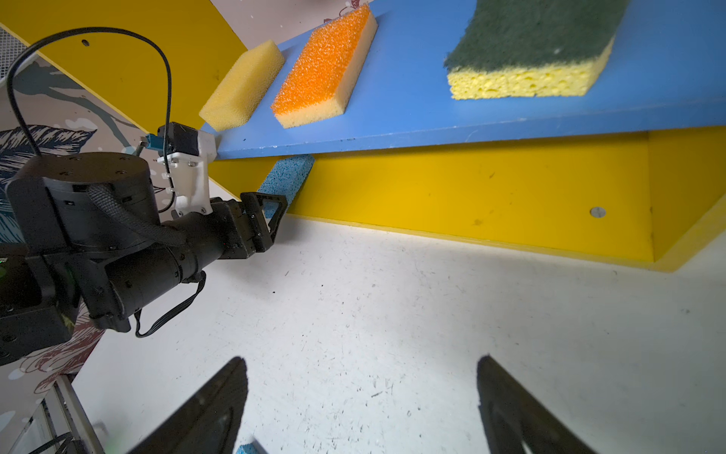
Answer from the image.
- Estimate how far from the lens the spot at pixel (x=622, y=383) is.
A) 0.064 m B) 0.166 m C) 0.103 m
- B
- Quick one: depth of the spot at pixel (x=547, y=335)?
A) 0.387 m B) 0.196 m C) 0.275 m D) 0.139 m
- B
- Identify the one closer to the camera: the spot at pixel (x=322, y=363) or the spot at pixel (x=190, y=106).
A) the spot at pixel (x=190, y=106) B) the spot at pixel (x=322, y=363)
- B
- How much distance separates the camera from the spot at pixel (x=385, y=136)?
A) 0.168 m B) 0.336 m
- A
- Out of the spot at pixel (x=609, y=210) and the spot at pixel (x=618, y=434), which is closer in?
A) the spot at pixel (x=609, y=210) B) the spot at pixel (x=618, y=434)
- B
